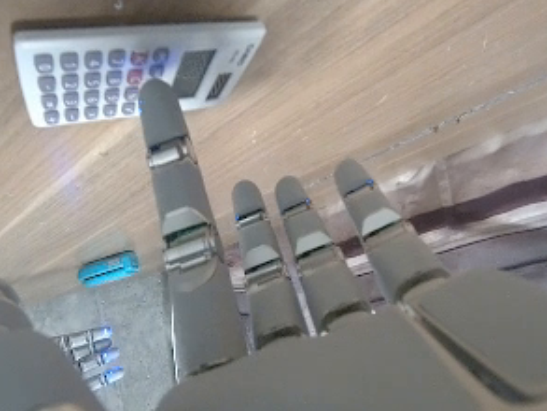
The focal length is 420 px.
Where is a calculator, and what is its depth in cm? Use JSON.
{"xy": [84, 66], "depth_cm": 14.3}
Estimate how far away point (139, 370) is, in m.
1.144
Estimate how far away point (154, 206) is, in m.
0.402
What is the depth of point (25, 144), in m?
0.202
